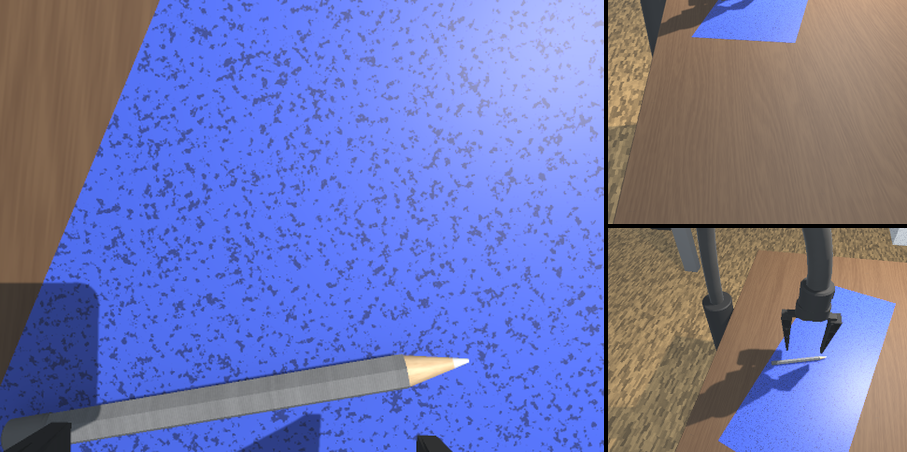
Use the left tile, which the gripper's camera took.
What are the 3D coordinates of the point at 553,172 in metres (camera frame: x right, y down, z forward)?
(0.072, -0.015, 0.150)

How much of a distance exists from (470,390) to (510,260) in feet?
0.133

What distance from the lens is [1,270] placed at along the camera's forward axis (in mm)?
159

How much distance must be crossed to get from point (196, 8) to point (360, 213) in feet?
0.247

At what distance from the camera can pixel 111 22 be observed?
0.489 feet

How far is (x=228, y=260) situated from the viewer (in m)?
0.156

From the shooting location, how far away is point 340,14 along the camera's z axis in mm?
147

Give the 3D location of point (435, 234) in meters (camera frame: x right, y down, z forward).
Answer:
(0.039, 0.003, 0.153)

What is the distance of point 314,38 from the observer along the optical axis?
0.148m

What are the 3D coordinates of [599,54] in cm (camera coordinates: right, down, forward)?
(8.3, -4.8, 14.6)

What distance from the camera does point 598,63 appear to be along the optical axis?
0.147m

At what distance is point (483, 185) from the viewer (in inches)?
5.96

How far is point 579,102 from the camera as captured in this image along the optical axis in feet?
0.485

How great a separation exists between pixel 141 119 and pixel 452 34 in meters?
0.092

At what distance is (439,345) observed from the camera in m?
0.157
